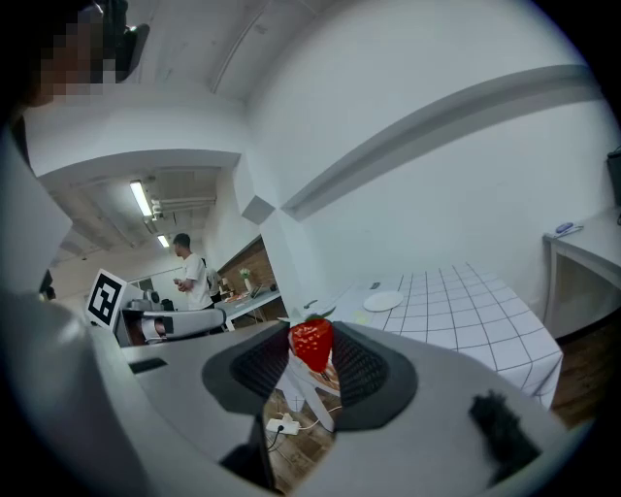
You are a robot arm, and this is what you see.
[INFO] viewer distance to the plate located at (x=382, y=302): 20 in
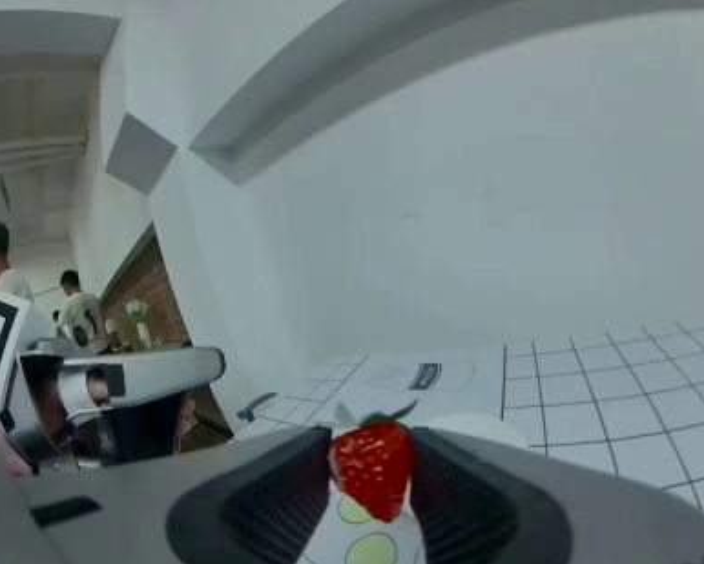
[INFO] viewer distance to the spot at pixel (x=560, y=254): 17 in
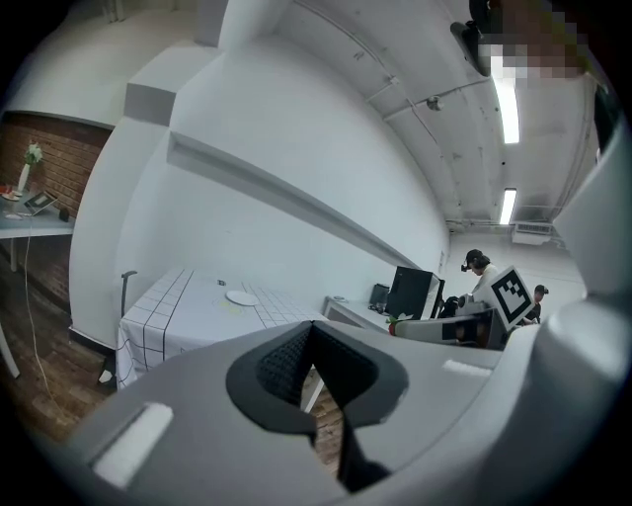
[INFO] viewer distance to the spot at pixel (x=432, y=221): 102 in
